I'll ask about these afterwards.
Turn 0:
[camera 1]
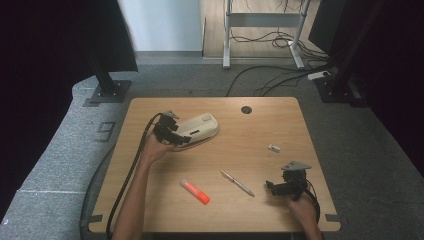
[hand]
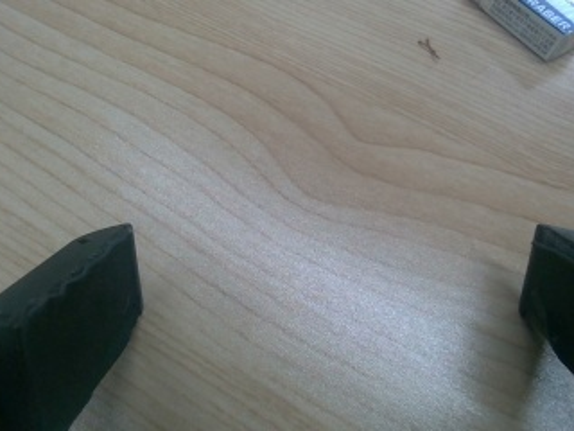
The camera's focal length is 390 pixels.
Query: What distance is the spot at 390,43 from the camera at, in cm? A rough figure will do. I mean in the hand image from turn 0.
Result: 14 cm
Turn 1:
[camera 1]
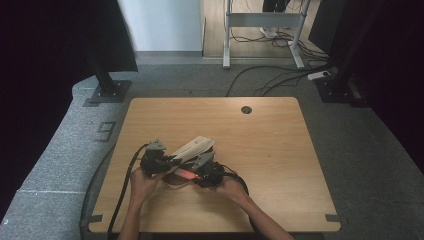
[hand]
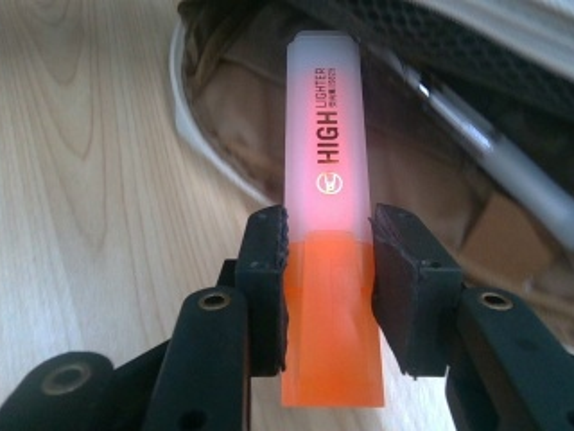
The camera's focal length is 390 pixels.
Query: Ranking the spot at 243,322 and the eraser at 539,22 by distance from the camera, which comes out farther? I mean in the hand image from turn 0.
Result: the eraser at 539,22
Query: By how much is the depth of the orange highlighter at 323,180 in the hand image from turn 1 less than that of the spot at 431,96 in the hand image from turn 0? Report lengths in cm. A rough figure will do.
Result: 3 cm
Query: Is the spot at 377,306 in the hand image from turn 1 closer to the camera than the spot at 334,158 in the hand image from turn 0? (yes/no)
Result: yes
